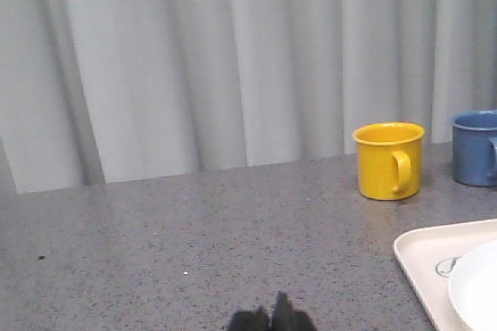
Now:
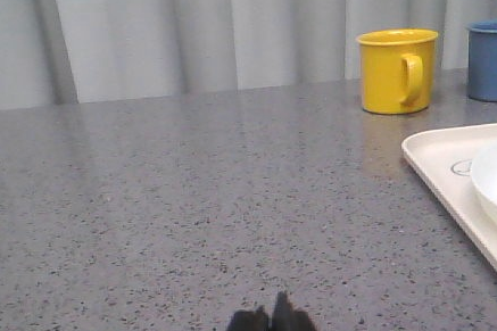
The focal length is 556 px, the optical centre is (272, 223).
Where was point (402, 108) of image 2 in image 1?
[394, 196]
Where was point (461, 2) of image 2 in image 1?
[446, 85]
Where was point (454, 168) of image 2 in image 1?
[438, 269]
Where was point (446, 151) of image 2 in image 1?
[432, 247]
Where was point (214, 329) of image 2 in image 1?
out of view
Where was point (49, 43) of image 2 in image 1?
[78, 131]
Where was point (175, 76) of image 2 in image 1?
[191, 156]
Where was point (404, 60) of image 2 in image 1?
[394, 158]
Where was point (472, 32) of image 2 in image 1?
[455, 126]
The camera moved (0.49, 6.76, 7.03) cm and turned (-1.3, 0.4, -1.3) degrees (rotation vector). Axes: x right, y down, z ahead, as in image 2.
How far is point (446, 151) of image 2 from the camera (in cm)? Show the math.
Same point in image 1: (432, 247)
Lens distortion: small
With the camera's turn undone = (432, 247) rotated by (1.3, -0.4, 1.3) degrees = (427, 238)
Shift in y = 238 - 151 = 87 px
Pixels from centre = 238 - 223 = 15 px
Depth = (focal length × move down - pixels from centre × move ahead) / shift = (556 × 6.76 - 15 × 7.03) / 87 = (3758.56 - 105.45) / 87 = 3653.11 / 87 = 42.0 cm
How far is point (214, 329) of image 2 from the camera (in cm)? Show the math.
Same point in image 1: out of view, so can't triangulate
Estimated depth ≈ 25.0 cm
